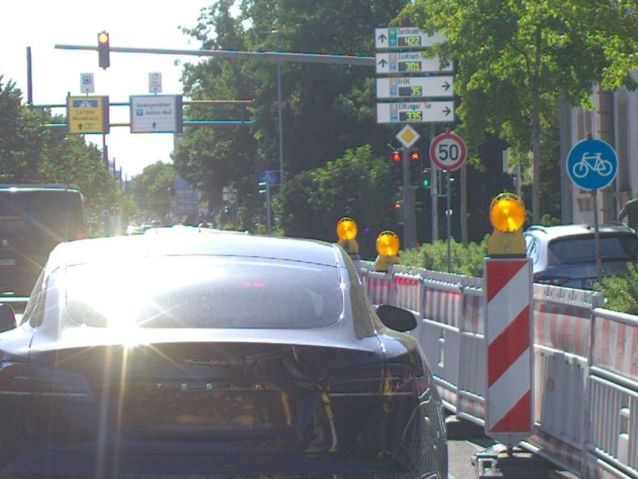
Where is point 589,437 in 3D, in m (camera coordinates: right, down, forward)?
(1.47, 1.07, 13.43)

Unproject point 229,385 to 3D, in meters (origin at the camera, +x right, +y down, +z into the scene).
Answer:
(-0.32, 0.53, 8.93)

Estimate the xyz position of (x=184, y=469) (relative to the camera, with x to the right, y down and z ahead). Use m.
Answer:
(-0.49, 0.83, 8.92)

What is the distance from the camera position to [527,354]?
1454 cm

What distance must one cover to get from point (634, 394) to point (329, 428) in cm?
353

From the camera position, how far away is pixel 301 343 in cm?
913

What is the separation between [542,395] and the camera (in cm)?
1455

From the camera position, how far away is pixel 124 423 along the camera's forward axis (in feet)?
29.2

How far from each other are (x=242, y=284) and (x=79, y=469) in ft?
3.96

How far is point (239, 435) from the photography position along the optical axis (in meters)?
9.05

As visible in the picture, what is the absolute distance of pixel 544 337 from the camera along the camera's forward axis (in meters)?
14.6

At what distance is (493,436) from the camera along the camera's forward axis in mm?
14579

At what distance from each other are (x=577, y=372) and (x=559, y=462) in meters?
0.55

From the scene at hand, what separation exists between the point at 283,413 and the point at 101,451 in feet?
2.24

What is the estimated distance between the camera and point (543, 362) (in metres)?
14.5

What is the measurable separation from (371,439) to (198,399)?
2.29 ft

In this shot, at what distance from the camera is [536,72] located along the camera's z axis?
37394 millimetres

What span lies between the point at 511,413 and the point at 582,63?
74.4ft
